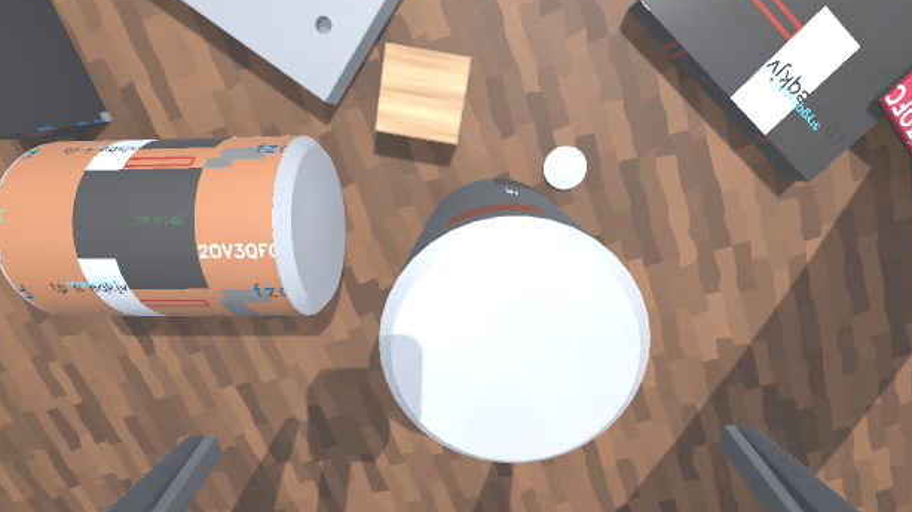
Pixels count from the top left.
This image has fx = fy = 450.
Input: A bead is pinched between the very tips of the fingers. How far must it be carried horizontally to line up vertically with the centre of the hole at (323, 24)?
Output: 12.4 centimetres
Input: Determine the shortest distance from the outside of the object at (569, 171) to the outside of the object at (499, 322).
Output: 0.6 centimetres
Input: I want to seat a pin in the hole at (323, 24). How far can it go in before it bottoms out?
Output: 0.6 centimetres
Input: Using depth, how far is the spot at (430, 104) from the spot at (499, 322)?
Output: 11.2 centimetres
